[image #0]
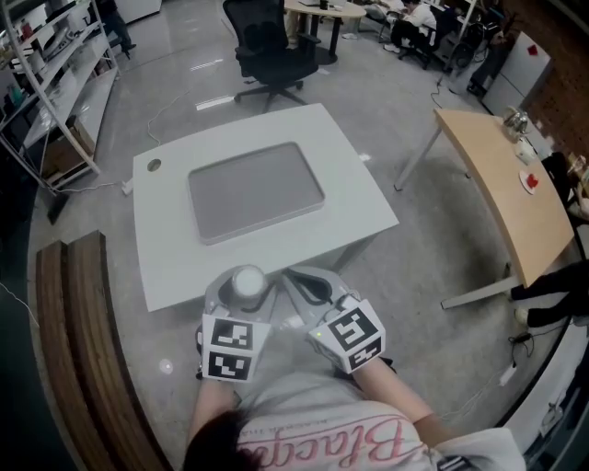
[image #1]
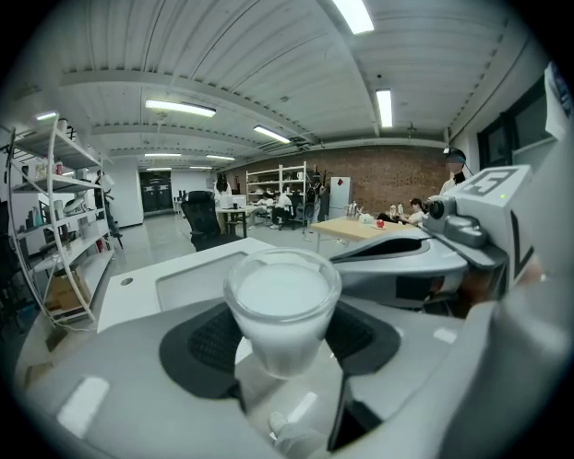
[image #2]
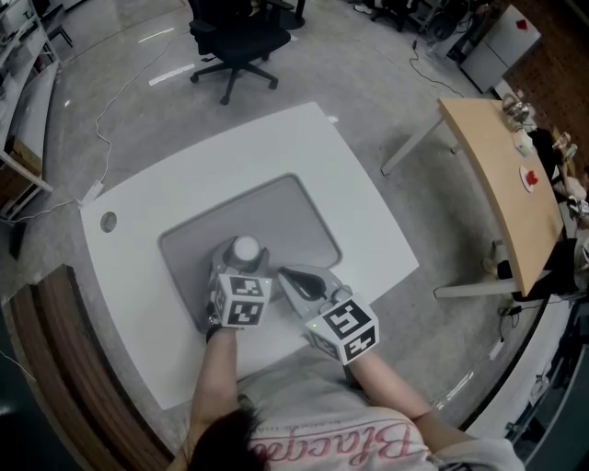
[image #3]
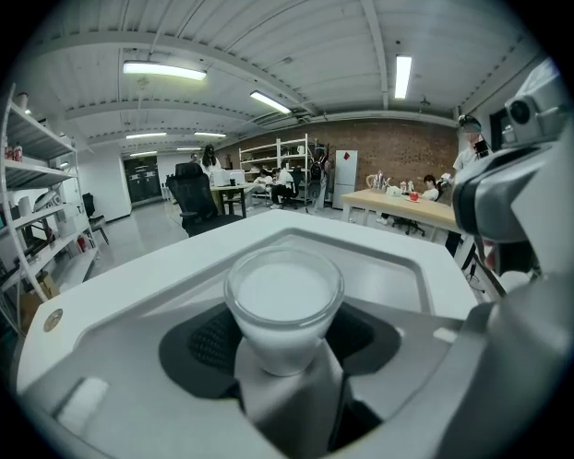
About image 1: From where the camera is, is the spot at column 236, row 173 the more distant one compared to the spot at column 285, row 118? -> Yes.
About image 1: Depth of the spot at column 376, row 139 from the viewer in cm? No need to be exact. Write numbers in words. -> Two hundred fifty centimetres.
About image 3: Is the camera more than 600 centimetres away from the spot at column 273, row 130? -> No.
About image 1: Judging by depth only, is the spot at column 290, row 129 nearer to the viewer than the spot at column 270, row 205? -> Yes.
